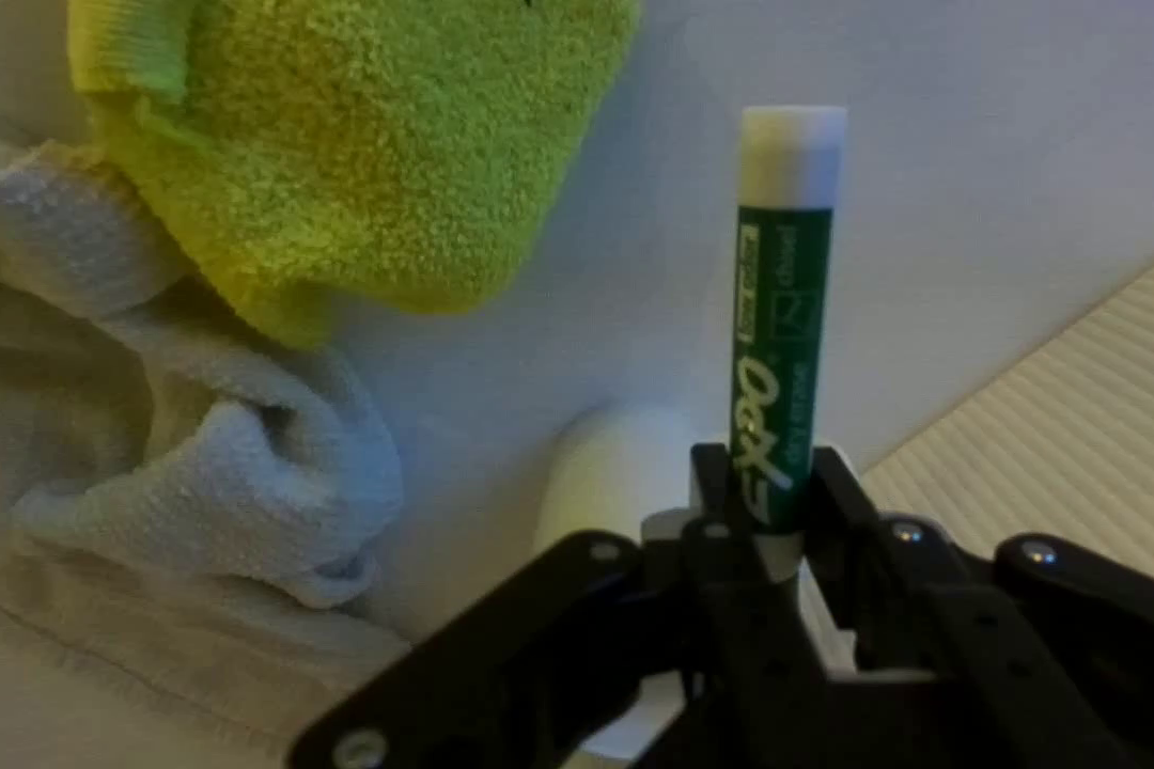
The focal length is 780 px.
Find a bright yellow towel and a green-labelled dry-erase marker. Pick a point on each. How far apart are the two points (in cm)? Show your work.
Bright yellow towel: pixel (377, 148), depth ≈ 18.5 cm
Green-labelled dry-erase marker: pixel (783, 299), depth ≈ 13.5 cm
Difference in the image plane ≈ 9.5 cm
Depth difference = 18.5 - 13.5 = 5.0 cm
Straight-line distance = √(difference in the image plane² + depth difference²) = √(9.5² + 5.0²) = 10.7 cm
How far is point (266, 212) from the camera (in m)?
0.191
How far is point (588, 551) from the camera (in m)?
0.119
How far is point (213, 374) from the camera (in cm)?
22.9
